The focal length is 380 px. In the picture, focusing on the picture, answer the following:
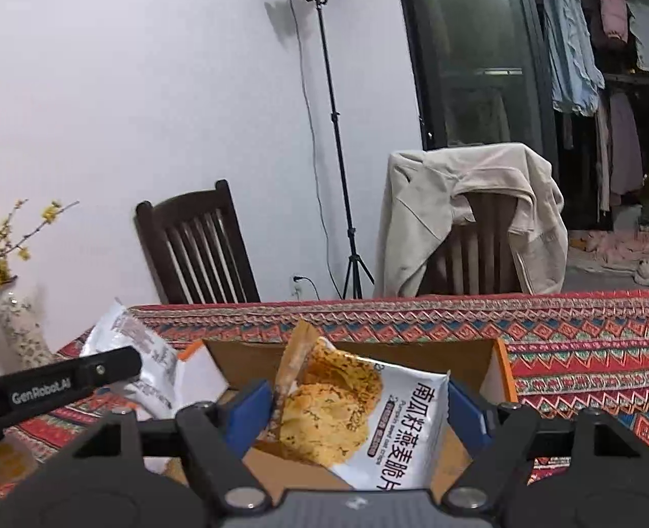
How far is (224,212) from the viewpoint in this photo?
1203 millimetres

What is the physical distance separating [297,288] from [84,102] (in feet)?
3.851

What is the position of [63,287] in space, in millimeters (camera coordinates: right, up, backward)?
(-561, -37, -672)

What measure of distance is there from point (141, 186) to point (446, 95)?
5.003 ft

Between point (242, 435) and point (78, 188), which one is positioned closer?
point (242, 435)

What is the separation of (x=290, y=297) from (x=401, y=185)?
74.3 cm

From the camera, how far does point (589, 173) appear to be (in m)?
2.506

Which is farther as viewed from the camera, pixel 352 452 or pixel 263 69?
pixel 263 69

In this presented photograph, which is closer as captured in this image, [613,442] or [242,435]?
[613,442]

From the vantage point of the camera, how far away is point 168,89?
987 mm

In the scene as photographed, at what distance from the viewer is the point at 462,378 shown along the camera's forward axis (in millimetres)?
342

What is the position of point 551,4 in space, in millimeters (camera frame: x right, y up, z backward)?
(1409, 1759, -1714)

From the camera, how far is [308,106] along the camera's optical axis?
5.618 feet

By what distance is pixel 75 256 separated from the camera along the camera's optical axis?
70.5 centimetres

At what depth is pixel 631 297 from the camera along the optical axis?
0.461 metres

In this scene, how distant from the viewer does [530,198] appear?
943mm

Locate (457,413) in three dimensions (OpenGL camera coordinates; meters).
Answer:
(0.042, -0.047, -0.109)

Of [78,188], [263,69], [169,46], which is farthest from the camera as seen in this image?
[263,69]

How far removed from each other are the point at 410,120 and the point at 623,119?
2.110 m

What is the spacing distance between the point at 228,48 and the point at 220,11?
0.168 m

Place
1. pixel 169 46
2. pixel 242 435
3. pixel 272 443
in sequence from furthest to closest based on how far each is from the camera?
1. pixel 169 46
2. pixel 272 443
3. pixel 242 435

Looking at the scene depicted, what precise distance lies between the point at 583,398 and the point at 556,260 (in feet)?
2.650

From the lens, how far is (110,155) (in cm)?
80.6
